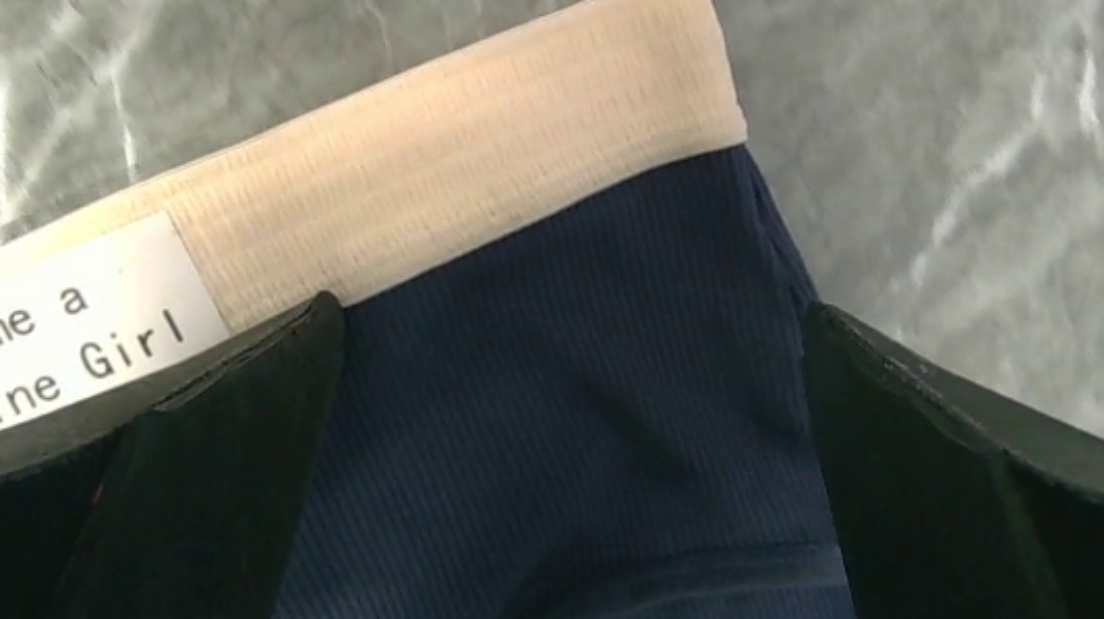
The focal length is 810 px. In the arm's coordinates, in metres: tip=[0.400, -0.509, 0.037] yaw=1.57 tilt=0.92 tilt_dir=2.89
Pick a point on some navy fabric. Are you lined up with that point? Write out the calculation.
Navy fabric: at (562, 359)
Spot straight below the gripper: (554, 311)
Gap right in the picture ≈ 0.002 m
Gap up in the picture ≈ -0.010 m
Picture right, in the arm's axes = (cos(yaw), sin(yaw)) = (cos(1.57), sin(1.57)) = (0.001, 1.000)
Picture up, in the arm's axes = (-sin(yaw), cos(yaw)) = (-1.000, 0.001)
Move = gap right × picture right + gap up × picture up = 0.002 × (0.001, 1.000) + (-0.010) × (-1.000, 0.001) = (0.010, 0.002) m
Goal = tip + move = (0.400, -0.509) + (0.010, 0.002) = (0.410, -0.507) m
Length of the move = √(0.010² + 0.002²) = 0.010 m
Lined up (within 0.02 m)? 0.010 < 0.02, so yes
